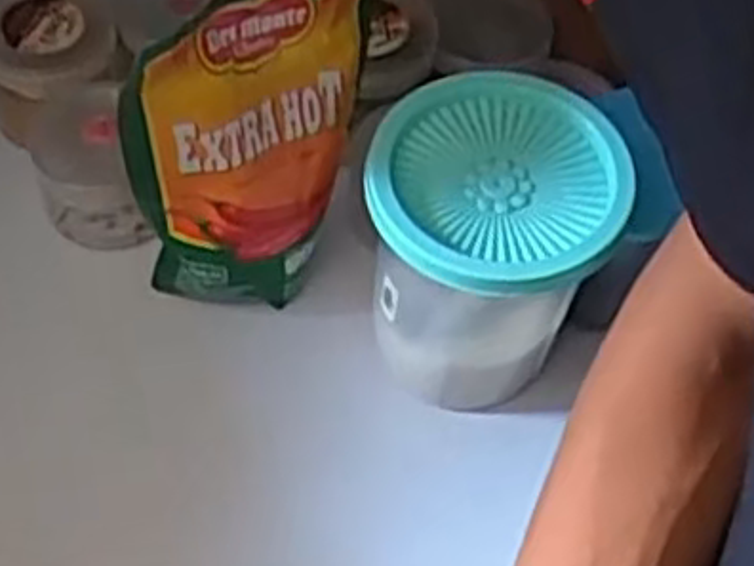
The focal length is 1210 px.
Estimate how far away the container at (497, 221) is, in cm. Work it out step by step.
Endpoints: (493, 69), (493, 410)
Physical span ≈ 18.9 cm
Apparent span = 410 - 69 = 341 px
Distance = focal length * physical span / apparent span = 1210 * 18.9 / 341 = 67.1 cm
